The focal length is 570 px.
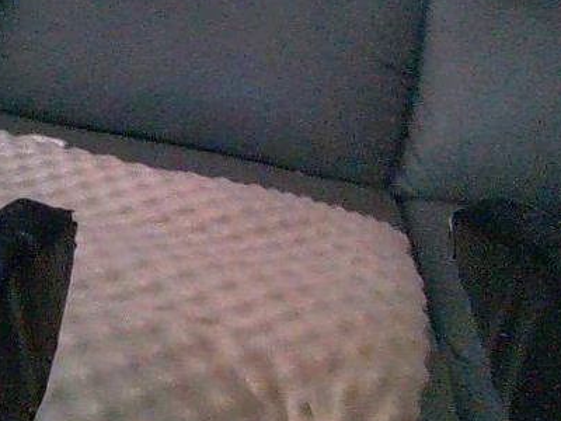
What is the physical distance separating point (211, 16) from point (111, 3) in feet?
0.408

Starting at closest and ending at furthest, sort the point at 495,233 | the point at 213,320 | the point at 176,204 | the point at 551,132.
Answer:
the point at 495,233 < the point at 213,320 < the point at 176,204 < the point at 551,132

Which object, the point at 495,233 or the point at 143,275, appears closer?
the point at 495,233

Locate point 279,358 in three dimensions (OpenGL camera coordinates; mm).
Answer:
(-1, -79, -309)

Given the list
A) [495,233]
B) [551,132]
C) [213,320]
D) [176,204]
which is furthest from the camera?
[551,132]

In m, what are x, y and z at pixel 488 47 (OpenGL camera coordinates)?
(0.230, 0.182, -0.646)

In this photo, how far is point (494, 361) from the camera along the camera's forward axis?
93 mm

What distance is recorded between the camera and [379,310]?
0.369m

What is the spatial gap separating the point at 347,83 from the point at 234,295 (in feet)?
1.252

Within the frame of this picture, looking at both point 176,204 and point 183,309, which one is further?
point 176,204

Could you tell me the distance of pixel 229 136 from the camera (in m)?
0.661

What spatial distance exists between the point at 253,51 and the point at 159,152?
6.31 inches

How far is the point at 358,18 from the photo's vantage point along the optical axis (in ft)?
2.162

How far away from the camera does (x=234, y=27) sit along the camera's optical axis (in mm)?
652

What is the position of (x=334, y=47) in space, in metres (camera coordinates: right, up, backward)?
(0.062, 0.189, -0.656)

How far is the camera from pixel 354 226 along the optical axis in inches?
18.25

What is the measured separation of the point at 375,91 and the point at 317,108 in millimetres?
69

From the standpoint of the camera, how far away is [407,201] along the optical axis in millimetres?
663

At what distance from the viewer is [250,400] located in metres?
0.287

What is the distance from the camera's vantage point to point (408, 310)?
0.382m

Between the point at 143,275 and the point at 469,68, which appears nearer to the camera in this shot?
the point at 143,275

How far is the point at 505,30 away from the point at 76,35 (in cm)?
49.6

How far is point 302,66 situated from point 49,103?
309 millimetres
